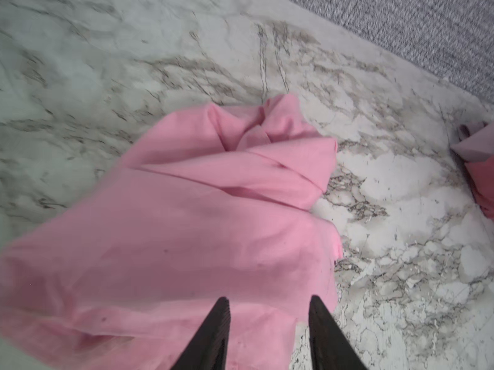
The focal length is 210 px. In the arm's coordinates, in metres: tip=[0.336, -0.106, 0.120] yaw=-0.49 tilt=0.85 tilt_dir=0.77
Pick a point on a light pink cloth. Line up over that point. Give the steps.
Light pink cloth: pixel (203, 208)
Going straight down, the gripper lands at: (238, 294)
Error right in the picture ≈ -0.028 m
Error up in the picture ≈ 0.055 m
Picture right, in the arm's axes = (cos(yaw), sin(yaw)) = (cos(-0.49), sin(-0.49)) = (0.882, -0.471)
Picture up, in the arm's axes = (-sin(yaw), cos(yaw)) = (0.471, 0.882)
Move = error right × picture right + error up × picture up = -0.028 × (0.882, -0.471) + 0.055 × (0.471, 0.882) = (0.001, 0.062) m
New position = tip + move = (0.336, -0.106) + (0.001, 0.062) = (0.337, -0.044) m
Distance to move = √(0.001² + 0.062²) = 0.062 m
Lined up already (within 0.02 m)? 0.062 ≥ 0.02, so no
